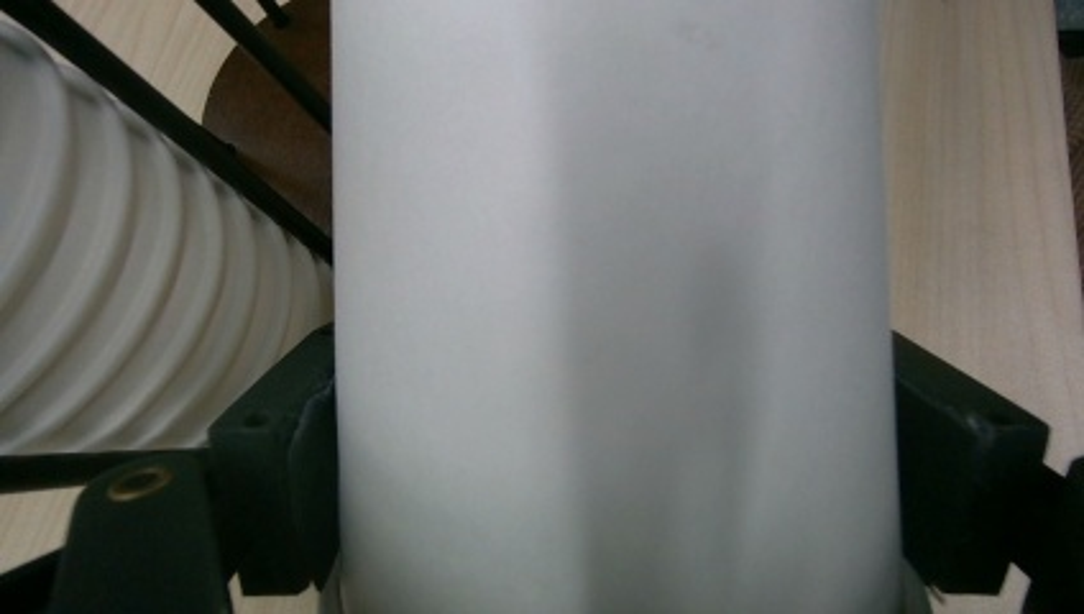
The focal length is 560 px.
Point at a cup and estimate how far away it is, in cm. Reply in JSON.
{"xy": [614, 308], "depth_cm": 5.3}
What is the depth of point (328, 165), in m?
0.201
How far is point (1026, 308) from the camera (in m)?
0.151
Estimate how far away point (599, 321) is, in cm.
5.3
